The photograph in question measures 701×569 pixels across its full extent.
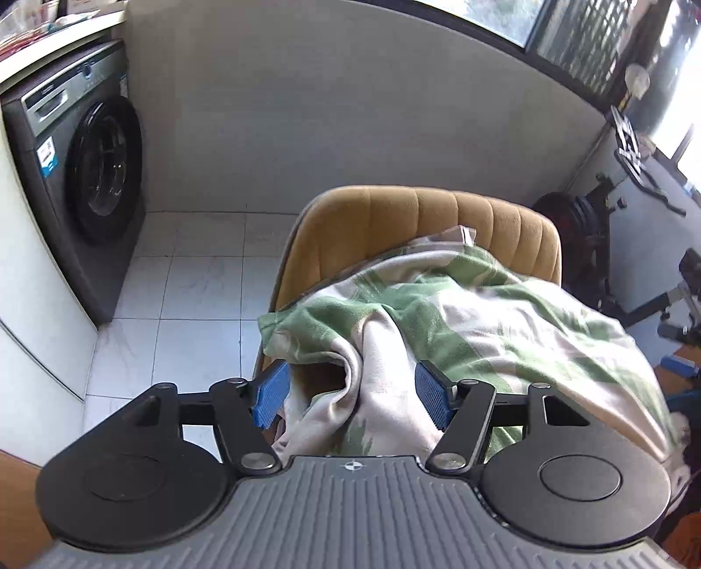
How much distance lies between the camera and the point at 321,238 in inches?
12.15

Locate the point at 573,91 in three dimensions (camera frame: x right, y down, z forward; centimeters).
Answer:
(116.6, -105.2, 120.6)

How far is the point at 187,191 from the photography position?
1259 mm

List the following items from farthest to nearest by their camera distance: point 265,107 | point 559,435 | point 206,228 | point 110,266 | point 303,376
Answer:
point 206,228 > point 265,107 > point 110,266 > point 303,376 > point 559,435

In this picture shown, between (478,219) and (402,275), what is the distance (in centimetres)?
13.5

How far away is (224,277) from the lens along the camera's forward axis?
3.743 feet

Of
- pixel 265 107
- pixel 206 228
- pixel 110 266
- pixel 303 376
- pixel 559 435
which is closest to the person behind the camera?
pixel 559 435

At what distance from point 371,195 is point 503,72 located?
1.289m

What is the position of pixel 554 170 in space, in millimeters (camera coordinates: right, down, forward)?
(1115, -663, 1486)

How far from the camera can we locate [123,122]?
30.62 inches

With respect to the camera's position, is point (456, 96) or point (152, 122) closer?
point (152, 122)

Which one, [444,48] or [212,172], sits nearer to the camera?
[444,48]

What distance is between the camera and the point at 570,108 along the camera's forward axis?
46.81 inches

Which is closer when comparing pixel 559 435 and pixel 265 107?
pixel 559 435

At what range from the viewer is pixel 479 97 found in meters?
1.163

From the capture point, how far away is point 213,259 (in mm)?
1178

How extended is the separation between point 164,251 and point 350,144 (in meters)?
0.870

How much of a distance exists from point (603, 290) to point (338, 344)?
4.555 ft

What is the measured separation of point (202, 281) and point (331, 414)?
3.493ft

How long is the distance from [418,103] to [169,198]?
113.8cm

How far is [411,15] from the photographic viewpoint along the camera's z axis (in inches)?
37.14

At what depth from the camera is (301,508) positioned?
49 millimetres

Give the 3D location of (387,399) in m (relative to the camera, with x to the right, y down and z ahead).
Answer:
(0.021, 0.063, 0.184)
